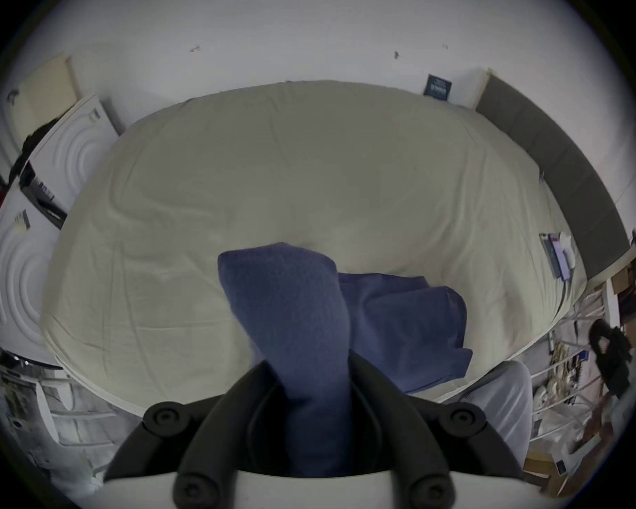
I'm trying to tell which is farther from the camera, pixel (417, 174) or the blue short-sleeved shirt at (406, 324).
Pixel (417, 174).
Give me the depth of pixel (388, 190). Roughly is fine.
Roughly 0.34 meters.
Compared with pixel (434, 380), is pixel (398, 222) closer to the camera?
No.
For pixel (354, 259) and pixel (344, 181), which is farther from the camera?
Pixel (344, 181).
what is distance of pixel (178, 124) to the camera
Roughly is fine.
Roughly 0.48 meters.
